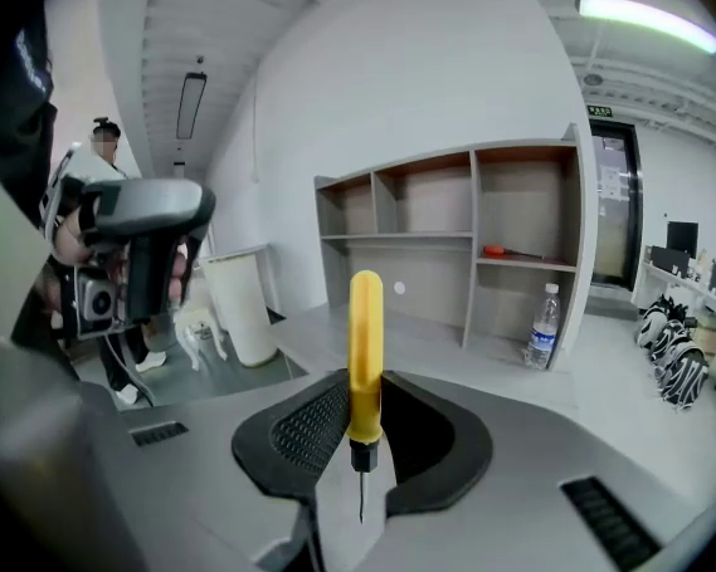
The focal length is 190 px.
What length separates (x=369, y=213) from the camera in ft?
2.42

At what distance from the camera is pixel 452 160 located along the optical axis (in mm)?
426

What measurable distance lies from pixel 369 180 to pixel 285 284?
1043 millimetres

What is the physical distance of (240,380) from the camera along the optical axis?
41.27 inches

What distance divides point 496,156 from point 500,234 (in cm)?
21.2

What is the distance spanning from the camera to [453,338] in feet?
1.87

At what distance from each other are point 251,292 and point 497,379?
3.929 ft

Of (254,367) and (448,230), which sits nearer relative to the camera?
(448,230)

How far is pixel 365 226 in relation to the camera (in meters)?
0.77

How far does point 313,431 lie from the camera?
0.07 meters

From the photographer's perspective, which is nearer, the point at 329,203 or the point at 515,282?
the point at 515,282

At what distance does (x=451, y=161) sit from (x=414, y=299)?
49.1 centimetres

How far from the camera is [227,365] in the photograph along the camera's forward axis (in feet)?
3.87

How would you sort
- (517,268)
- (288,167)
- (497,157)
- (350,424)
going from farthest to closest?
(288,167), (517,268), (497,157), (350,424)

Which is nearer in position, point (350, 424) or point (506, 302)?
point (350, 424)

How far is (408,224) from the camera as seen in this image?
0.64m

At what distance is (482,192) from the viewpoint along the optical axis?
1.466 feet

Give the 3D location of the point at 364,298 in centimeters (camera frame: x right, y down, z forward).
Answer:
(0.4, 0.7, 10.8)

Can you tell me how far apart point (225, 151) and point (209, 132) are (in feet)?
2.47

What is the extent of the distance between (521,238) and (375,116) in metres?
0.69

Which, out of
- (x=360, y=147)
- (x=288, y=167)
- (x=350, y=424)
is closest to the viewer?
(x=350, y=424)

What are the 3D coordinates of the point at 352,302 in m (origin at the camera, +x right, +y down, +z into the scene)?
(-0.003, 0.010, 0.110)

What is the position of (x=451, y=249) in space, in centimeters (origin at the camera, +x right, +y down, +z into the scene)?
(30.1, -11.7, 57.0)
